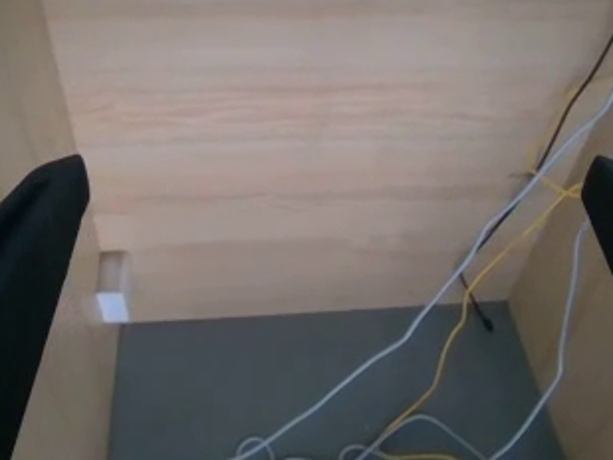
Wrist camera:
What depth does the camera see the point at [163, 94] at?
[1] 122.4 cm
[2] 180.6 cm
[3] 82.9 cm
3

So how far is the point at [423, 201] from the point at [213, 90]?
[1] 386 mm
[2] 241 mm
1

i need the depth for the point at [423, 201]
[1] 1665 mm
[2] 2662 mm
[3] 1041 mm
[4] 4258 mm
3

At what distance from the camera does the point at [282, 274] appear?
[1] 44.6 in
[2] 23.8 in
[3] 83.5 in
1

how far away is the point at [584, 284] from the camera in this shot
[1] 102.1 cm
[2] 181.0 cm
1

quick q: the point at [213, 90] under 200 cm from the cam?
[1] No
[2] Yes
2

